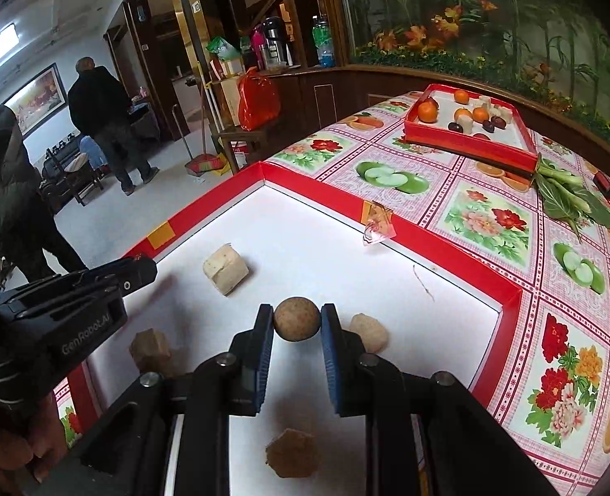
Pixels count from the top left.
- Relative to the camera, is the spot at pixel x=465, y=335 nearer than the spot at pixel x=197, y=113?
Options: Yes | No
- Yes
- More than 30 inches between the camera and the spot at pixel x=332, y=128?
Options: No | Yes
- No
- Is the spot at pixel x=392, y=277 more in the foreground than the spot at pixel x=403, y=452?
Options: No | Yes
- No
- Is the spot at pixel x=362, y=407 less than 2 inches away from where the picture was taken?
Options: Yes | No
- No
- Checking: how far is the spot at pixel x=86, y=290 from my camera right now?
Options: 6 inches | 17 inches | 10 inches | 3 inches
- 3 inches
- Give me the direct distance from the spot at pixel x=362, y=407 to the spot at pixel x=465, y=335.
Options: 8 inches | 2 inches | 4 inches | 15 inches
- 4 inches
